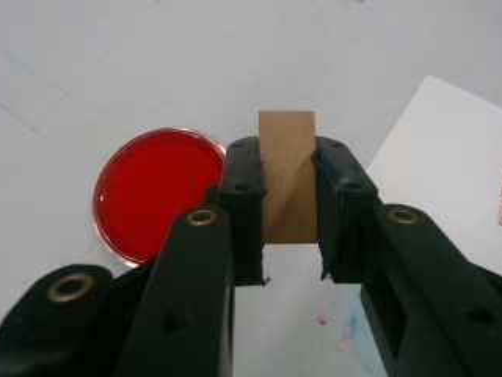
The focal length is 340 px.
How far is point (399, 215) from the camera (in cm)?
8.0
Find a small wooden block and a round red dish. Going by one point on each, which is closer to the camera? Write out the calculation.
Small wooden block: at (286, 126), depth ≈ 10.3 cm
Round red dish: at (159, 172), depth ≈ 18.5 cm
Comparison: 10.3 < 18.5
Closer to the camera: small wooden block
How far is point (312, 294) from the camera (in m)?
0.173
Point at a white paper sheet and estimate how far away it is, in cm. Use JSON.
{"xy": [468, 164], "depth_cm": 19.0}
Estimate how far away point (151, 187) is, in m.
0.182
